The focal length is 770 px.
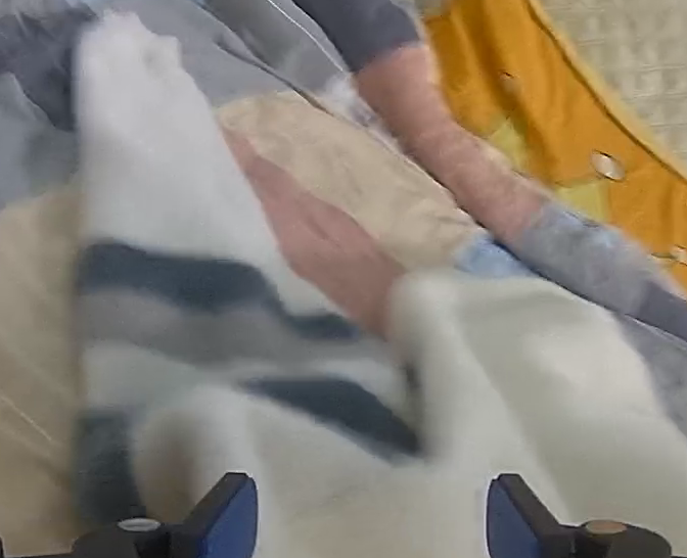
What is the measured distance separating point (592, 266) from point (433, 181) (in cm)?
21.0

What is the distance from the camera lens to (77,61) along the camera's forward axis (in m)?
0.538

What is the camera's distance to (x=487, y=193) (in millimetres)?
838

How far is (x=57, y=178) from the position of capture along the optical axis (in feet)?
1.405

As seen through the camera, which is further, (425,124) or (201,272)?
(425,124)

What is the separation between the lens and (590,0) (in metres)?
1.187

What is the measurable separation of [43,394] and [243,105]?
1.444 feet

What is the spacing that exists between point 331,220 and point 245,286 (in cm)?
24.7

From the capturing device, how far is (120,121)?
0.471 metres

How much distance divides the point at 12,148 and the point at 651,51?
1078mm

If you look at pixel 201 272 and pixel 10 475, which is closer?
pixel 10 475

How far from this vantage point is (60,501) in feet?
0.893

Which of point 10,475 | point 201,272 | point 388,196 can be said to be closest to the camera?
point 10,475

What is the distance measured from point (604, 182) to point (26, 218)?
2.887 ft

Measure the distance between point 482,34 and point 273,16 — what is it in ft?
1.360

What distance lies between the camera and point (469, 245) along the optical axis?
795mm

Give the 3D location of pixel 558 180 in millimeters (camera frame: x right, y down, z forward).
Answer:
(292, -137, 1024)

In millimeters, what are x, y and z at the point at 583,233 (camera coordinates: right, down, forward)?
(278, -55, 873)

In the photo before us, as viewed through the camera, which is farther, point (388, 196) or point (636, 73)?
point (636, 73)

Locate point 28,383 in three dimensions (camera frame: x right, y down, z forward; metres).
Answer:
(-0.133, 0.043, 0.305)

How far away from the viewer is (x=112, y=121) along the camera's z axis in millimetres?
467

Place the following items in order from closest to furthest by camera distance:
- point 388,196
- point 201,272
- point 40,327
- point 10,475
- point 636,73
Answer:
point 10,475
point 40,327
point 201,272
point 388,196
point 636,73

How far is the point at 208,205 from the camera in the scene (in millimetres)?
432
